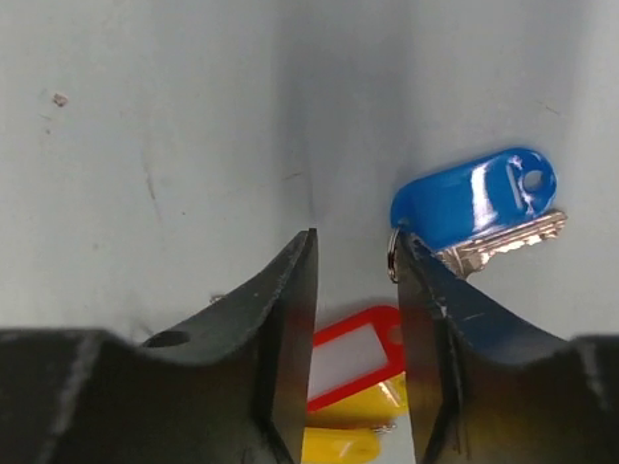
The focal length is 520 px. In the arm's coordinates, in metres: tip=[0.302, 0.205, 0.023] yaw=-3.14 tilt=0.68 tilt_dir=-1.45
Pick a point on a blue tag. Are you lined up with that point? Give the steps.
Blue tag: at (495, 192)
Going straight down, the gripper lands at: (360, 235)
Error right in the image ≈ 0.040 m
Error up in the image ≈ 0.014 m
Image right, in the arm's axes = (cos(yaw), sin(yaw)) = (cos(-3.14), sin(-3.14)) = (-1.000, -0.002)
Image up, in the arm's axes = (-sin(yaw), cos(yaw)) = (0.002, -1.000)
Move = error right × image right + error up × image up = 0.040 × (-1.000, -0.002) + 0.014 × (0.002, -1.000) = (-0.040, -0.014) m
New position = tip + move = (0.302, 0.205) + (-0.040, -0.014) = (0.262, 0.191) m
Distance to move = √((-0.040)² + (-0.014)²) = 0.042 m
Lined up (within 0.02 m)? 0.042 ≥ 0.02, so no
